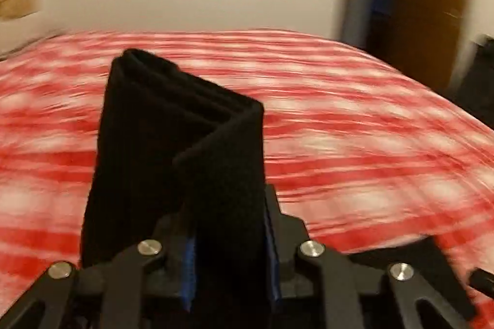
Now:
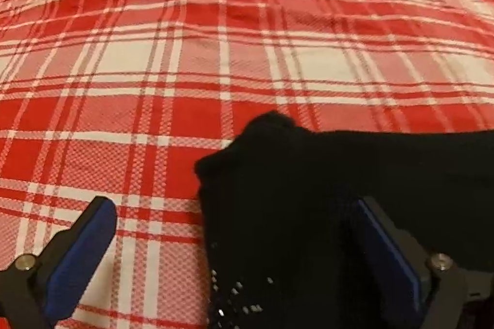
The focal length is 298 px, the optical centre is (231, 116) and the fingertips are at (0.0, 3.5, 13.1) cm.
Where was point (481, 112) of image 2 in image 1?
[373, 231]
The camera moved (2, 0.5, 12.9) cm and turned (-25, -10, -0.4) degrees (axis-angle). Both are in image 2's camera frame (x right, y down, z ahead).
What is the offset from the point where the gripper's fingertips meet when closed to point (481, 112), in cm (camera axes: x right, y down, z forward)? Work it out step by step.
Match in image 1: (373, 231)
Lens distortion: too large to triangulate
Depth ~ 17.8 cm
Right of the camera ~ 20.2 cm
Down from the camera ~ -0.4 cm
From the fingertips = (right, down, depth) - fingertips = (20.2, -0.4, 17.8) - (0.0, 3.5, 13.1) = (20.2, -3.9, 4.7) cm
Would the fingertips close on that exact spot? no
